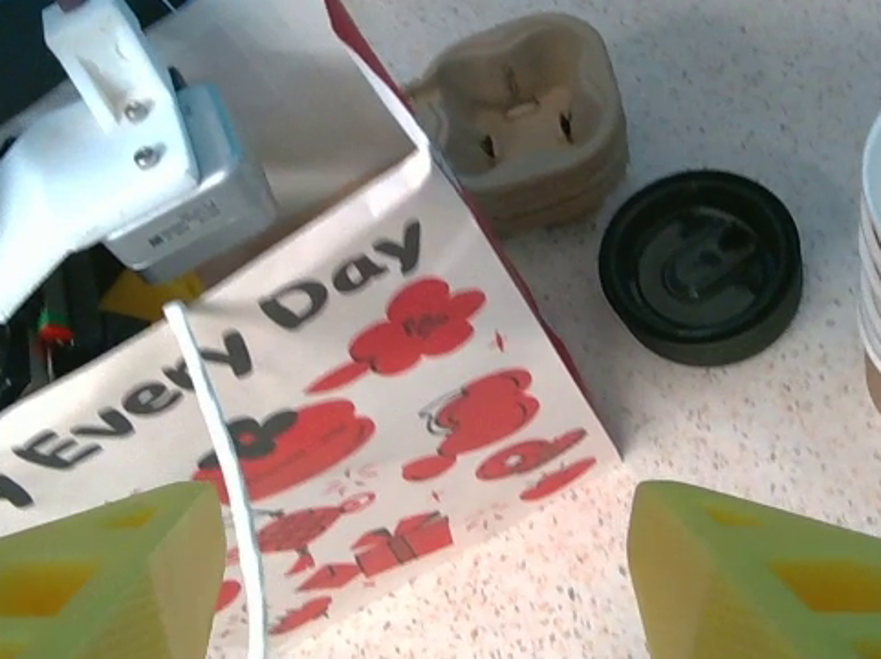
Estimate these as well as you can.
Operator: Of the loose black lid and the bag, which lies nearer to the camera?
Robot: bag
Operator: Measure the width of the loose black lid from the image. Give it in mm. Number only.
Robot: 88
